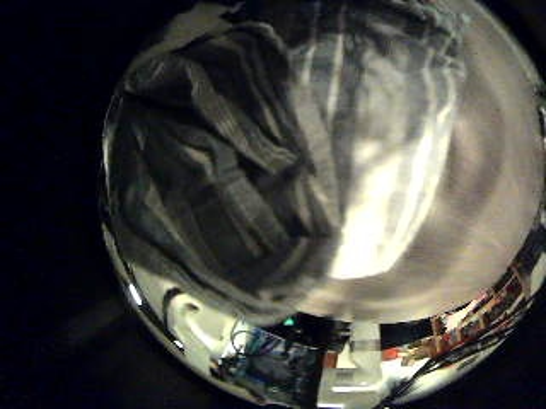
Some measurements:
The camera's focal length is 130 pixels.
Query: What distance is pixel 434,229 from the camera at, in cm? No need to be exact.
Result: Its depth is about 11 cm.
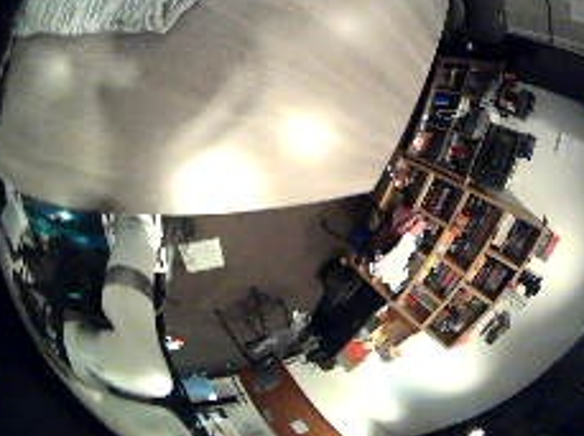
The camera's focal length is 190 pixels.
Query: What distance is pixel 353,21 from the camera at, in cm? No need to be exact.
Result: Its depth is about 20 cm.
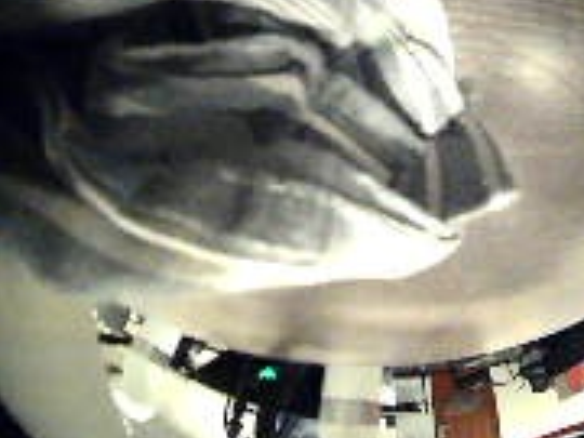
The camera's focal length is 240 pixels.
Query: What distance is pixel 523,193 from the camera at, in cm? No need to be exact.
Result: Its depth is about 7 cm.
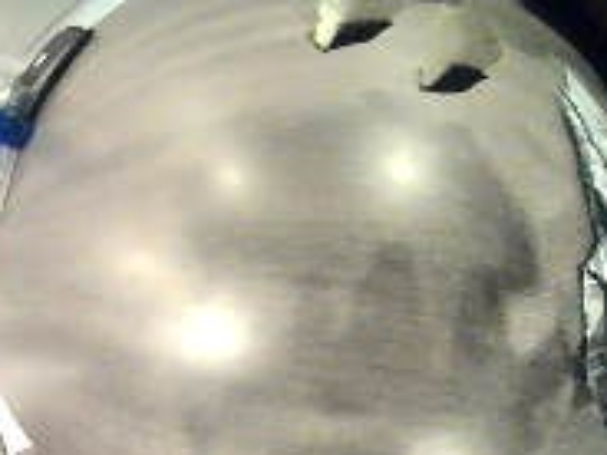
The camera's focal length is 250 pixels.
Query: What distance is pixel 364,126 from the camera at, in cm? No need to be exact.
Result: Its depth is about 17 cm.
